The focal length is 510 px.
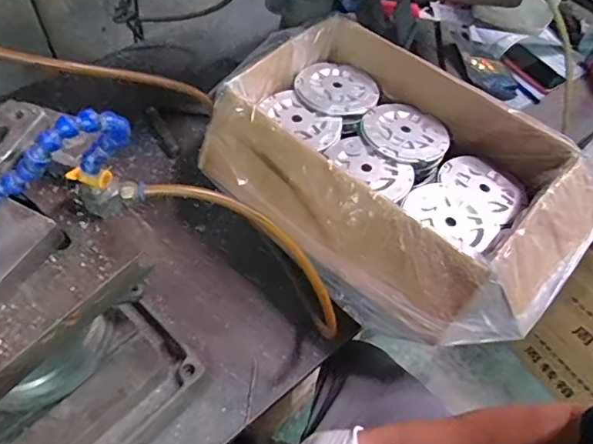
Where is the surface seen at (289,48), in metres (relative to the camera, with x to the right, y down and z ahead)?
(-0.011, -0.274, 0.792)

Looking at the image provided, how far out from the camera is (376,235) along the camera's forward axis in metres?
0.629

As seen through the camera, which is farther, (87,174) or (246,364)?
(246,364)

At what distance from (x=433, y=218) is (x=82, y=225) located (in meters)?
0.435

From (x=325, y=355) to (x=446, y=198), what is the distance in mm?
283

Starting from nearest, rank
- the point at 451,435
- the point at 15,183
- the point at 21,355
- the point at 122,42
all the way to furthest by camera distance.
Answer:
the point at 15,183, the point at 21,355, the point at 451,435, the point at 122,42

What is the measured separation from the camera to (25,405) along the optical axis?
0.599 m

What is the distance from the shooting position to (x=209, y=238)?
2.741 feet

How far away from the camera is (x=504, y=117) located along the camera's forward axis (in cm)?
72.1

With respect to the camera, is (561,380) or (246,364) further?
(561,380)

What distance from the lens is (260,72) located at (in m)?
0.778

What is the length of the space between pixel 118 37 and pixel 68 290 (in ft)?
3.262

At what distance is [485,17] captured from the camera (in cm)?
115.3

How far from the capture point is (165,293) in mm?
778

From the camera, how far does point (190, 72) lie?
1.085 m

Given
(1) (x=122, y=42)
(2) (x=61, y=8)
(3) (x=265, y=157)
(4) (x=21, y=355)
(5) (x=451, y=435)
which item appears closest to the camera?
(4) (x=21, y=355)

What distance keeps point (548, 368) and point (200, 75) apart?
1.126m

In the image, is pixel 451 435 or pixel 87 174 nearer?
pixel 87 174

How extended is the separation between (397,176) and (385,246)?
0.154 metres

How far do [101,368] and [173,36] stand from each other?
746 millimetres

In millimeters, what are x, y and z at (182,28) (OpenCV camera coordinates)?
(-247, -422, 1106)

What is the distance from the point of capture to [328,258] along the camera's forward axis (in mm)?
672

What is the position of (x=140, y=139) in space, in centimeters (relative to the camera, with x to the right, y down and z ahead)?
(-28.8, -15.4, 95.2)
